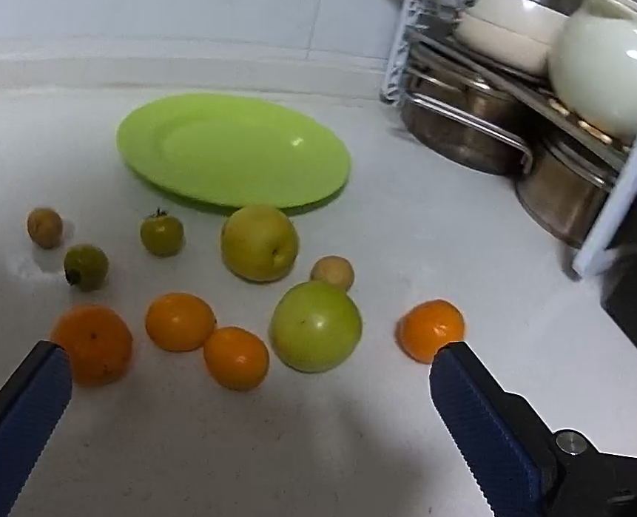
<question>Camera-to-point (385, 259) range?</question>
<answer>about 36.3 cm</answer>
<question>Which one is deeper in the image, point (354, 208) or point (12, 470)?</question>
<answer>point (354, 208)</answer>
<question>What's the camera depth reading for point (92, 284)?</question>
<answer>about 25.5 cm</answer>
<question>distance camera point (137, 15)</question>
<answer>about 46.8 cm</answer>
<question>Under 9.8 cm from the camera, point (348, 344)?</question>
<answer>no</answer>
<question>Depth reading at point (241, 1)?</question>
<answer>about 50.8 cm</answer>
